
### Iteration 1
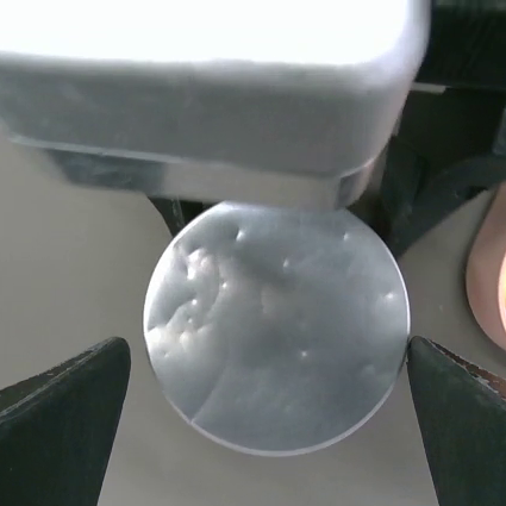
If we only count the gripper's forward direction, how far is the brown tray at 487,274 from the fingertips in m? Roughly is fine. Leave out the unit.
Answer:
0.04

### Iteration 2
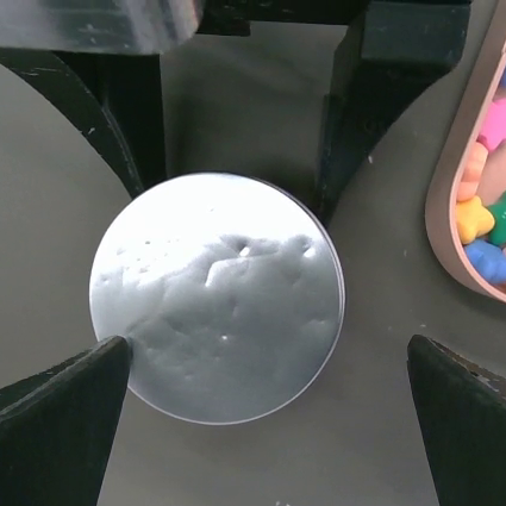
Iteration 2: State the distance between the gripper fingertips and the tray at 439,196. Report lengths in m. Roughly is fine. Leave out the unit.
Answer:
0.09
